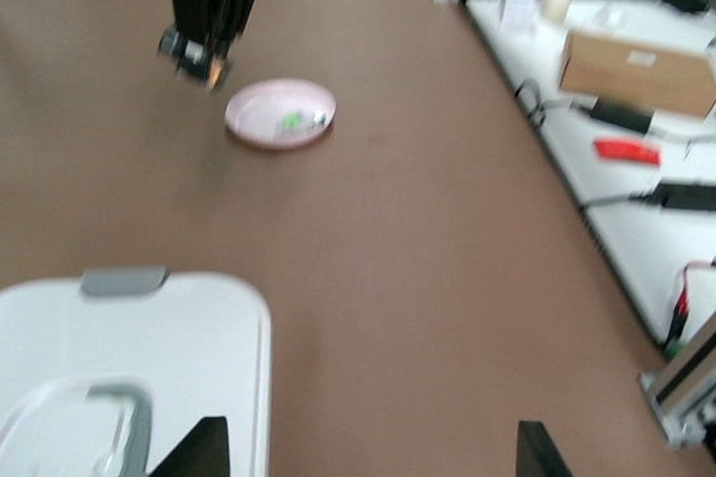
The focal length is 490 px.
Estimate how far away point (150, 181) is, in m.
0.72
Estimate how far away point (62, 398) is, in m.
0.34
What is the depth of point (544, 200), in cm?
76.8
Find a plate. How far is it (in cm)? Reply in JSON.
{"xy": [275, 113], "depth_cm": 85.3}
